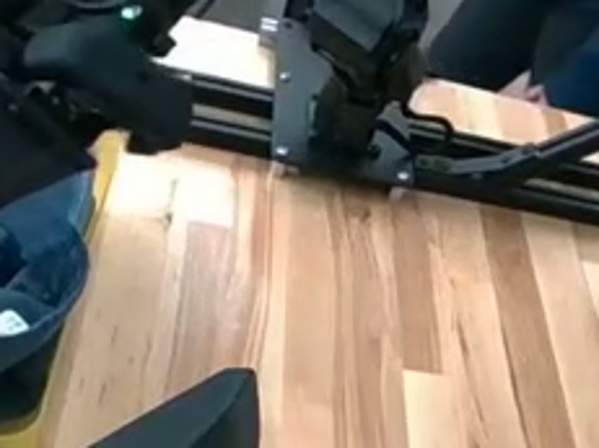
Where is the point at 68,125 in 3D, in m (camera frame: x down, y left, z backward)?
(-0.043, 0.100, -0.392)

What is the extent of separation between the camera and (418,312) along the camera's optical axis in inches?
25.98

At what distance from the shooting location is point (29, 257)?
509 mm

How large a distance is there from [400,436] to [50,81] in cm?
33.5

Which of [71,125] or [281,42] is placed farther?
[281,42]

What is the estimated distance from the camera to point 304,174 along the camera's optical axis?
0.745 meters

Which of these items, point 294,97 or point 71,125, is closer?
point 71,125

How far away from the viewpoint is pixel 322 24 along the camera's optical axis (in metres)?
0.670

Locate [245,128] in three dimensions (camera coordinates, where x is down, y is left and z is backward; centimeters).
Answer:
(-8.2, 4.4, -74.4)

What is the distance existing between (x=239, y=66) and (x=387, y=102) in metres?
0.174

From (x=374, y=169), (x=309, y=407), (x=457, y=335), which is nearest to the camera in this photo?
(x=309, y=407)

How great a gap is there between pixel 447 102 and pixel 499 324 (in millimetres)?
297

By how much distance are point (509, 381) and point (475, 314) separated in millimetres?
66

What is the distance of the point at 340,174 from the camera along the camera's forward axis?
0.735 m

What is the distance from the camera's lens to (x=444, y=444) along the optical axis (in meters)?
0.574

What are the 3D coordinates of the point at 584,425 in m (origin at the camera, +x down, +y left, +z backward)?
(0.155, -0.219, -0.616)

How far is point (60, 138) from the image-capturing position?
394 millimetres

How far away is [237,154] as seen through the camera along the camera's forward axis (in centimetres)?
74.1

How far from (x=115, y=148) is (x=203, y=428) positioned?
2.076 ft

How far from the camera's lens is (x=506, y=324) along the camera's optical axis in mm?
674

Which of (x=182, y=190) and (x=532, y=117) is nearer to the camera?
(x=182, y=190)

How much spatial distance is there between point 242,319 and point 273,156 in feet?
0.558

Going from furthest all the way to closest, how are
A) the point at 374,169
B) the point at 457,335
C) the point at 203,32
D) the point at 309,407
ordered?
the point at 203,32 > the point at 374,169 > the point at 457,335 > the point at 309,407
